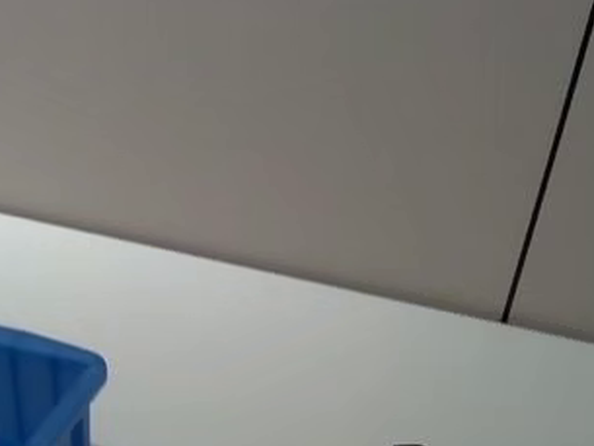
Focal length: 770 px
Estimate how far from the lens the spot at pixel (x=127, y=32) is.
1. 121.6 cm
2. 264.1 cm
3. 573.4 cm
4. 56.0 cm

4

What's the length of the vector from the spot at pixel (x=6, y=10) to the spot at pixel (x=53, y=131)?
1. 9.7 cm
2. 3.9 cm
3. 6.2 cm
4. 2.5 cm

1

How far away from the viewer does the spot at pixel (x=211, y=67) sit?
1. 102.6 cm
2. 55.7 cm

2

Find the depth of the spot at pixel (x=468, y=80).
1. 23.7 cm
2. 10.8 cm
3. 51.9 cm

3

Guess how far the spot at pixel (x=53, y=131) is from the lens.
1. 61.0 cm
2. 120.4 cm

1

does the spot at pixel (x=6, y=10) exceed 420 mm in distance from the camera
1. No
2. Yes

2

